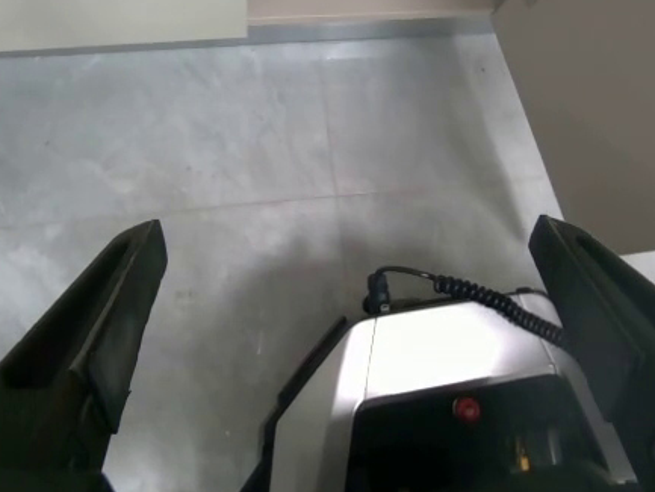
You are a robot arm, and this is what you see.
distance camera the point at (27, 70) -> Close to 78.4 centimeters.
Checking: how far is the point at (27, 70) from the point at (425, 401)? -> Estimated: 78.7 centimeters.
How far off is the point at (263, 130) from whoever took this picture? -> The point at (263, 130) sits about 83.1 centimeters away.
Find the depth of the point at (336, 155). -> I'd estimate 84.4 centimeters.
